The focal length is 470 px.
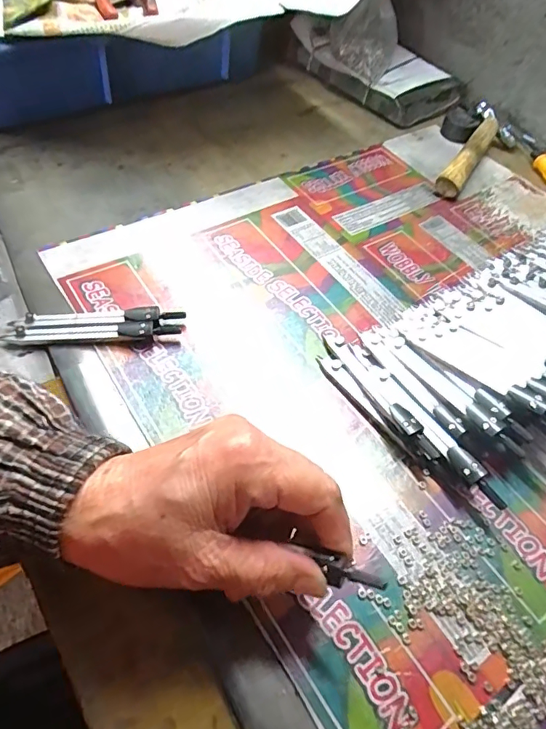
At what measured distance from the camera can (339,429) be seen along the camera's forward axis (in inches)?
11.73

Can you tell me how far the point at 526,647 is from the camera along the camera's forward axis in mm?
237

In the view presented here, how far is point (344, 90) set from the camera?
0.573 metres

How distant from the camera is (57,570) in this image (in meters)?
0.226

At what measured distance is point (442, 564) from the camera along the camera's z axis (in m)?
0.257

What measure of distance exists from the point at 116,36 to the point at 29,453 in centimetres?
38.2

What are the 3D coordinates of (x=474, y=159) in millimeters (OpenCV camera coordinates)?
(205, -209, 476)

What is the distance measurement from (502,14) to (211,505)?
601mm

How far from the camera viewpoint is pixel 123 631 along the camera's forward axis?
0.222 metres

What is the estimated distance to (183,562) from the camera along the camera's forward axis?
17.9 centimetres

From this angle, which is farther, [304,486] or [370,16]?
[370,16]

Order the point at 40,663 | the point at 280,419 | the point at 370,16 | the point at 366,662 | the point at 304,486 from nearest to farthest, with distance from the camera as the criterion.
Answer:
the point at 304,486 → the point at 366,662 → the point at 280,419 → the point at 40,663 → the point at 370,16

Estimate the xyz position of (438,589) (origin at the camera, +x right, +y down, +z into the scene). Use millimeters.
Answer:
(86, 117, 249)

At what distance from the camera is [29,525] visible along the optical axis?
177 mm

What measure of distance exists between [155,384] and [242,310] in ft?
0.287

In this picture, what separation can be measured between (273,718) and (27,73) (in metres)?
0.526

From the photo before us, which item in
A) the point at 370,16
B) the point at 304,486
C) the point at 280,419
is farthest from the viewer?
the point at 370,16

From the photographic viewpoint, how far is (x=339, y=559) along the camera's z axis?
0.205 meters

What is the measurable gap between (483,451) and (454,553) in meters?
0.061

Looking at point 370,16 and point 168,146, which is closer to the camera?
point 168,146

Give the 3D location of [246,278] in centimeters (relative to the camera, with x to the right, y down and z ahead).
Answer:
(-2.1, -6.9, 37.1)

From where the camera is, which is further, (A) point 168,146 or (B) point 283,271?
(A) point 168,146

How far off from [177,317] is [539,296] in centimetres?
26.6
